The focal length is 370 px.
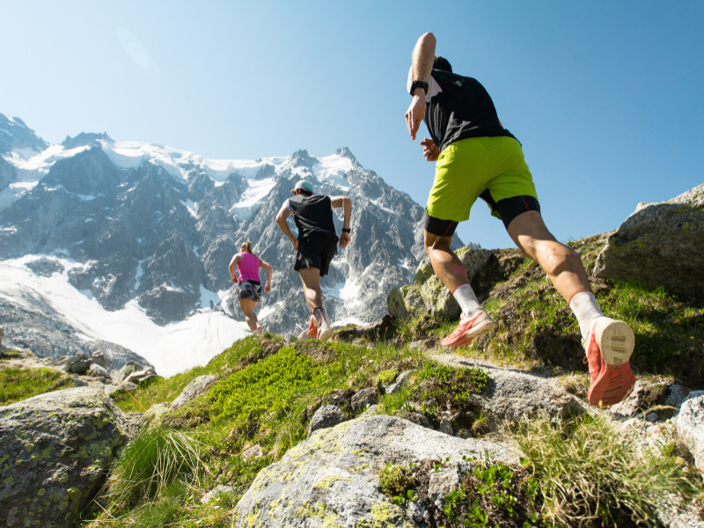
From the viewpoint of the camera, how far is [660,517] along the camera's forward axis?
1901 mm

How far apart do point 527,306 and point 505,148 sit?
216cm

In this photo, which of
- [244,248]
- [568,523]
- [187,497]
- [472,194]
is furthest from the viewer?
[244,248]

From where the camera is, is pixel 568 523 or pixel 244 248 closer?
pixel 568 523

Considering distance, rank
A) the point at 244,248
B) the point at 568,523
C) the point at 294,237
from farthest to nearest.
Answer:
the point at 244,248 > the point at 294,237 > the point at 568,523

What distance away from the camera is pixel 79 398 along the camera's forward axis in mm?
4149

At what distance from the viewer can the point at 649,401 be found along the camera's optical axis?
3.04m

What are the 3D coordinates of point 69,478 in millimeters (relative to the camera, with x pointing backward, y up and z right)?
(-3349, -2012, -2649)

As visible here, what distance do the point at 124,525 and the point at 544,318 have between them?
4.76m

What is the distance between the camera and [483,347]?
512 cm

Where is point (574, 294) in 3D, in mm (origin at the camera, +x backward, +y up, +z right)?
(-3215, -254, 1838)

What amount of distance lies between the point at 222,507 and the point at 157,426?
5.66 ft

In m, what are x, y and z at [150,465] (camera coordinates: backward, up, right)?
(-3.57, -1.99, -2.00)

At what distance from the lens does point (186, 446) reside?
3.78 m

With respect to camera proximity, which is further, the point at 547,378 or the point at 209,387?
the point at 209,387

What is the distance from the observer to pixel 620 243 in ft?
15.7

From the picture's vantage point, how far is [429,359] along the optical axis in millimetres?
4653

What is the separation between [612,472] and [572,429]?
3.52ft

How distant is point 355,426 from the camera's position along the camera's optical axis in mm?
2863

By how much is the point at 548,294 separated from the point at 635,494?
3571 millimetres

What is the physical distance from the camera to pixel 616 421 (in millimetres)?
2948

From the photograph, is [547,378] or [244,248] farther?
[244,248]

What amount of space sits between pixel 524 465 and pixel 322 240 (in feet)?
21.1
